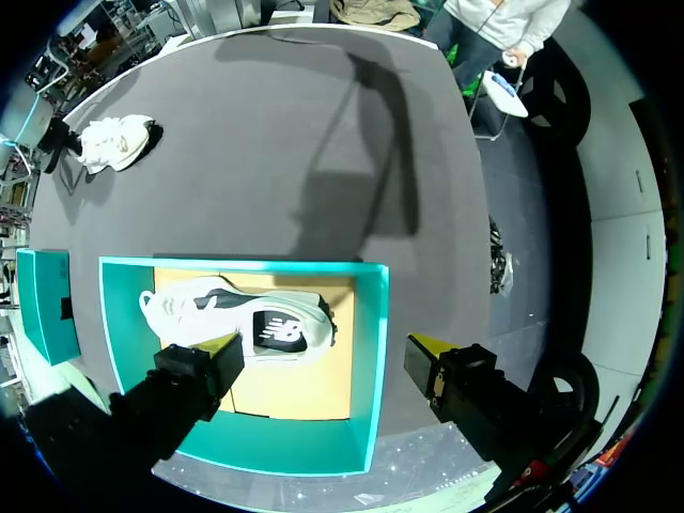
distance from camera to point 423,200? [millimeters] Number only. 366
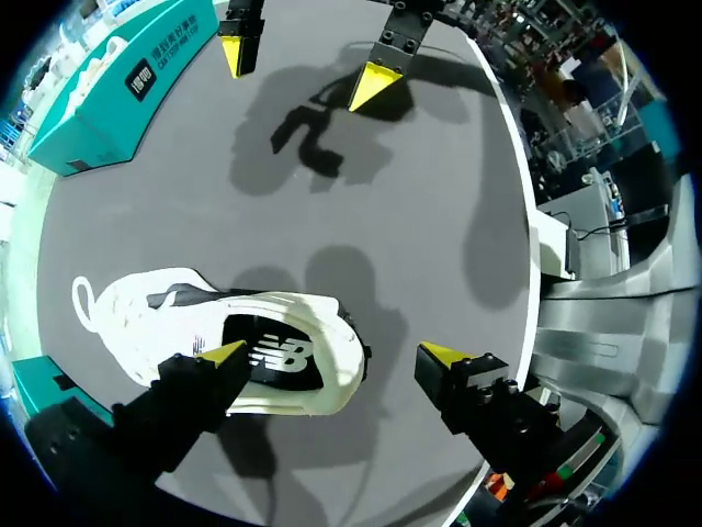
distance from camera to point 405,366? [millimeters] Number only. 232
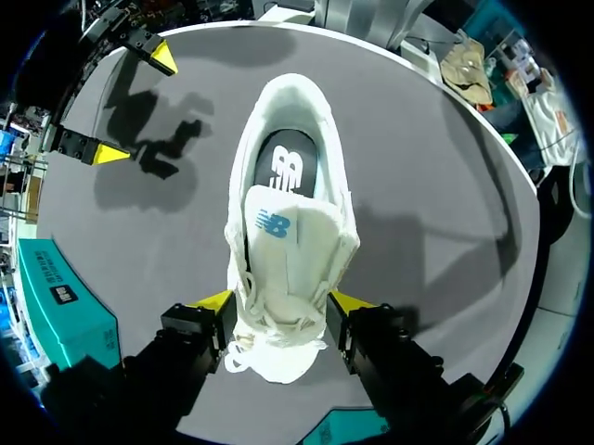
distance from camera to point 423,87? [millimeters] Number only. 234
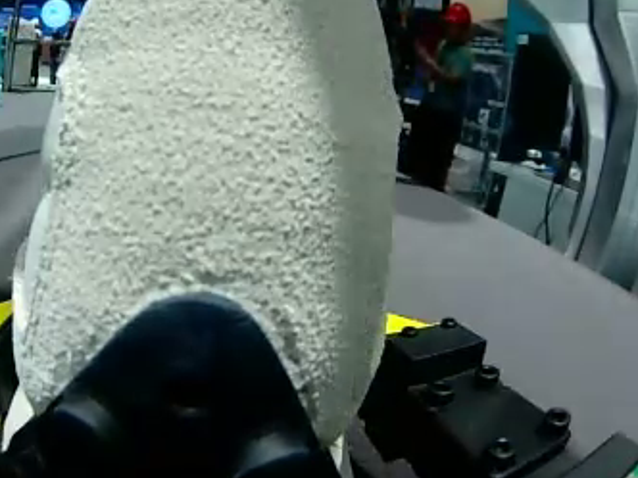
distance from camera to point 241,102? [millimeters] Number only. 57
